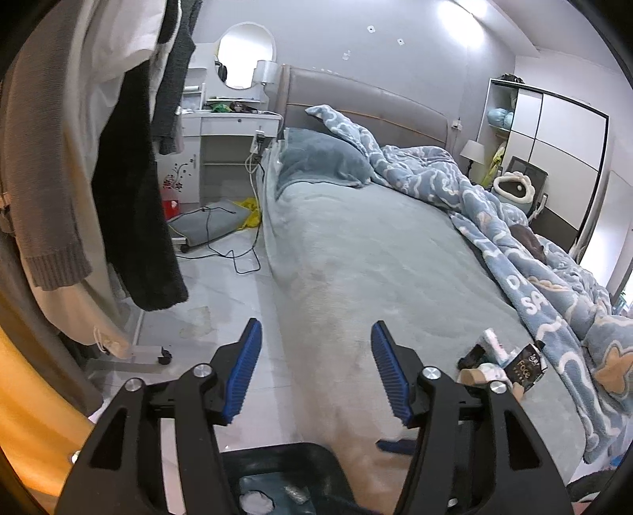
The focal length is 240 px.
Input: Tell me the distance from the camera to the rumpled blue quilt near 504,254. Answer in mm.
Output: 544 millimeters
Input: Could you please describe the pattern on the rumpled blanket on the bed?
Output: It is blue with white or pale shapes, including a star-like one.
Input: Need the farther of the surface at 196,239 and the surface at 306,122 from the camera.
Output: the surface at 306,122
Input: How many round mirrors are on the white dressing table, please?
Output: One
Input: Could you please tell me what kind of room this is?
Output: A bedroom
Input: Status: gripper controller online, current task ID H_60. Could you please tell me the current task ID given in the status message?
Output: H_60
